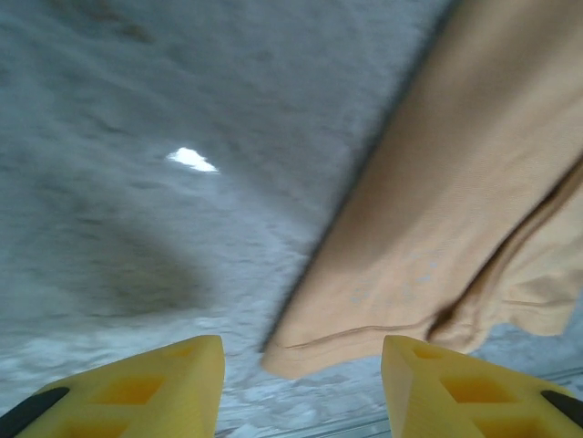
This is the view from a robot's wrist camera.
[INFO] depth of the spot at pixel 406,390 (mm): 72
[INFO] the spot at pixel 393,343 observed depth (mm): 82
[INFO] depth to the spot at pixel 373,111 (mm): 79
[INFO] the spot at pixel 147,208 z-depth (mm): 73
